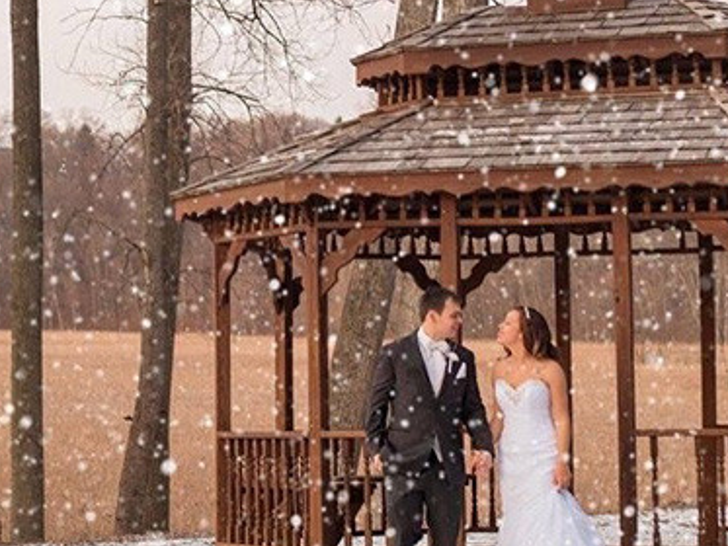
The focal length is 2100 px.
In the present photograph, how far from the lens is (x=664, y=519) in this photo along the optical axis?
2249 centimetres

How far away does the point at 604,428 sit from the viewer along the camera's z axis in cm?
3674

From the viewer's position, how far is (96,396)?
4699 cm

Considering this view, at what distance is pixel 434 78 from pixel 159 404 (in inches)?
338

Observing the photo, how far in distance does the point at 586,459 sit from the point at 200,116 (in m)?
10.2

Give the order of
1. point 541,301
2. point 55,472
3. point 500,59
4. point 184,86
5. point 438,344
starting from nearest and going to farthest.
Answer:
point 438,344, point 500,59, point 184,86, point 55,472, point 541,301

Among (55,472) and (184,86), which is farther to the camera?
(55,472)

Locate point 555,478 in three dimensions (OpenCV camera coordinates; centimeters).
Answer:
(122, 131, 1345)

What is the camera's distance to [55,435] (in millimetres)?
37157

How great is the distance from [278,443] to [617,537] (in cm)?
633

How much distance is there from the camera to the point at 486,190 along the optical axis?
14.2 meters

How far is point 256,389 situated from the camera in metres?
47.5

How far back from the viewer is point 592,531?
13.7 meters

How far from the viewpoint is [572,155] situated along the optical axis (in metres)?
14.2

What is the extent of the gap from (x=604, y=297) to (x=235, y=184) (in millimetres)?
52306

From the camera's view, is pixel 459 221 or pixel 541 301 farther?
pixel 541 301

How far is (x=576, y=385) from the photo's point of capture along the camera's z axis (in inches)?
1919

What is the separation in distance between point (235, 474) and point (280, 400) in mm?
1446

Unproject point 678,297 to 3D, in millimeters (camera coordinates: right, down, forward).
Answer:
(10032, 779, 67600)

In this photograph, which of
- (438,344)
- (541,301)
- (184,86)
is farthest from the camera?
(541,301)

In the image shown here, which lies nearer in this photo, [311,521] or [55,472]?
[311,521]

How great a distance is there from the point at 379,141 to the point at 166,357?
9.08 m

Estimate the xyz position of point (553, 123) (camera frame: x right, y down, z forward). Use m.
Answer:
(1.35, -1.06, 15.03)
